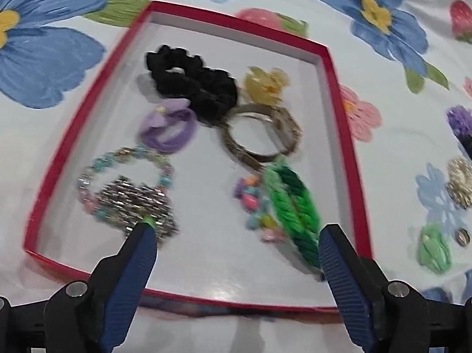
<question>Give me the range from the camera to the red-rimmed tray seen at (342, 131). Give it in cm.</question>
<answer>26.1 cm</answer>
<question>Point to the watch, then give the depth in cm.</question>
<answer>(262, 135), 25.9 cm</answer>
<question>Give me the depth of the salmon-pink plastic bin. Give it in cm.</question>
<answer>not in the image</answer>
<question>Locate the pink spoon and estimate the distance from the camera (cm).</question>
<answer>not in frame</answer>
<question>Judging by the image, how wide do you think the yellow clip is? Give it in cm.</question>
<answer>3.8 cm</answer>
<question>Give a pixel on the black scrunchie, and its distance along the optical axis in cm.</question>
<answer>(194, 80), 26.6 cm</answer>
